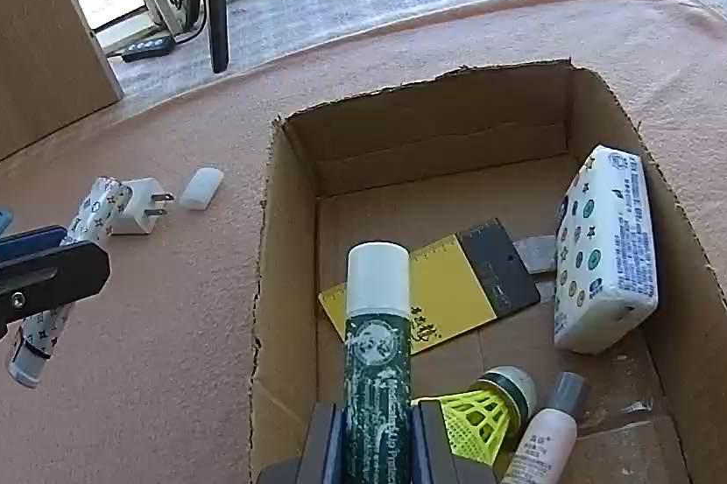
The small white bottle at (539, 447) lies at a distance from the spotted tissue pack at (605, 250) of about 0.078 metres.
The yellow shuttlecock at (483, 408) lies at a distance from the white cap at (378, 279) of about 0.092 metres.
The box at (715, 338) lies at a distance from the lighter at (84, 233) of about 0.231 metres.
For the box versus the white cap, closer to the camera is the white cap.
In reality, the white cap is 0.015 metres wide.
